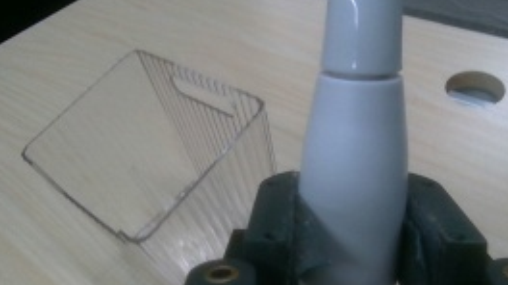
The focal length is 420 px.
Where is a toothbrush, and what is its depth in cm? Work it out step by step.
Position in the image: (355, 149)
Endpoints: (301, 176), (407, 178)
Size in the image = √((407 - 301)² + (178 - 176)²) = 106 px
Actual size ≈ 2.2 cm
Depth = focal length × actual size / size in the image = 420 × 2.2 / 106 = 8.7 cm
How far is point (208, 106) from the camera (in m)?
0.246
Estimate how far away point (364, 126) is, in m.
0.081
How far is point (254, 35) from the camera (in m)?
0.466
